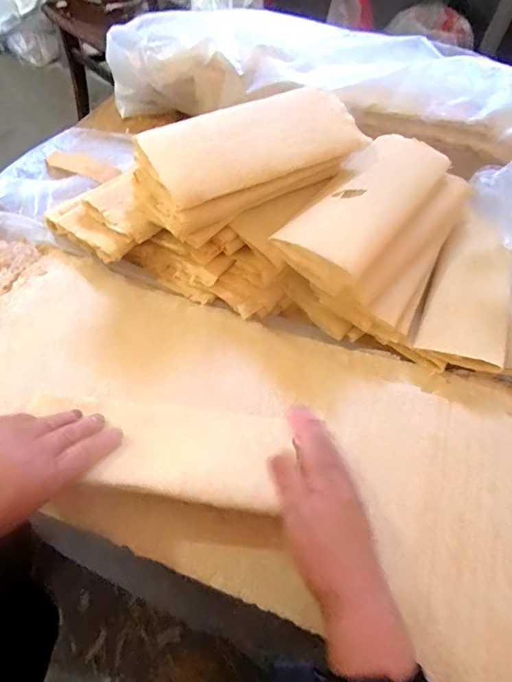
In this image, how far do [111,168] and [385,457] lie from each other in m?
0.620

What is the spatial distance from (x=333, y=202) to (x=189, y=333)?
0.807ft

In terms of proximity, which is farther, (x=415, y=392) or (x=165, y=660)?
(x=165, y=660)

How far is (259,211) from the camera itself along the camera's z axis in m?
0.536

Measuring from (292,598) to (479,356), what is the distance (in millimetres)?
334

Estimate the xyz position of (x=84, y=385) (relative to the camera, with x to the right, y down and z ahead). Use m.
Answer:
(-0.184, 0.047, 0.456)

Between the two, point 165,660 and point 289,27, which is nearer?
point 165,660

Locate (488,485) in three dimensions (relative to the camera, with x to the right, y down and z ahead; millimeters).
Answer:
(238, 148, 436)

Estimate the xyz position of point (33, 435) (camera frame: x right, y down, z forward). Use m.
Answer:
(-0.181, 0.077, 0.347)

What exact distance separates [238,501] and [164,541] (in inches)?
3.40

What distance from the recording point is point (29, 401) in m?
0.439

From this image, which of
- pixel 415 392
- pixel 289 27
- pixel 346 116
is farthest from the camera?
pixel 289 27

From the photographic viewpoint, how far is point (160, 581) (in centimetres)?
81.5

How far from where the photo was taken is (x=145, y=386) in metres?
0.464

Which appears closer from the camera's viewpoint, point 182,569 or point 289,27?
point 182,569

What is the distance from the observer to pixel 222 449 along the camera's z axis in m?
0.413

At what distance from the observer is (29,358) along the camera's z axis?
1.538 ft

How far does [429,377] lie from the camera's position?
52.8 cm

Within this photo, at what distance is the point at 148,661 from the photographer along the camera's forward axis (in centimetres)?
74.8

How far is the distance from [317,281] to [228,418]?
19.3 centimetres

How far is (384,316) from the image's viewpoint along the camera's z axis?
1.665ft

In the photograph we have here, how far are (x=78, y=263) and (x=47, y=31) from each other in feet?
6.095

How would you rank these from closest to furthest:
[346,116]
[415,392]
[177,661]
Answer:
1. [415,392]
2. [346,116]
3. [177,661]
